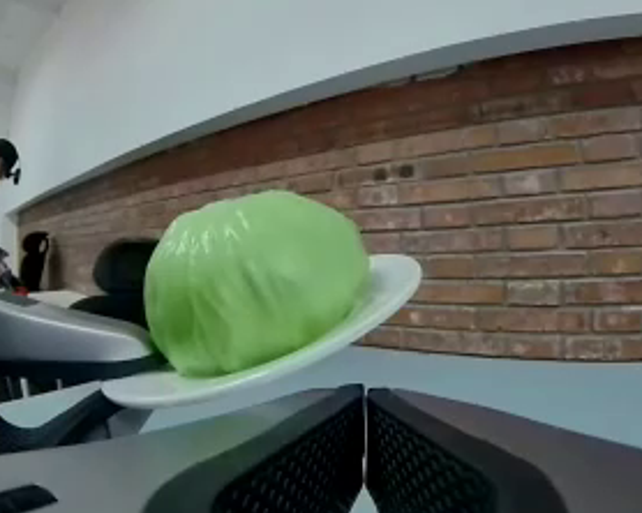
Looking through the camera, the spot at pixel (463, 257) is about 727 millimetres away.
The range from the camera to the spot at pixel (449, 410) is 93 millimetres.
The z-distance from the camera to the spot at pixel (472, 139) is 693 millimetres.
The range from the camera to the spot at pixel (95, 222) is 1835 millimetres.
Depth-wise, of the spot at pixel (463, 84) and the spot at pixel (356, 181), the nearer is the spot at pixel (463, 84).
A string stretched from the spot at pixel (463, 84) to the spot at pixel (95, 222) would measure 1983 millimetres.
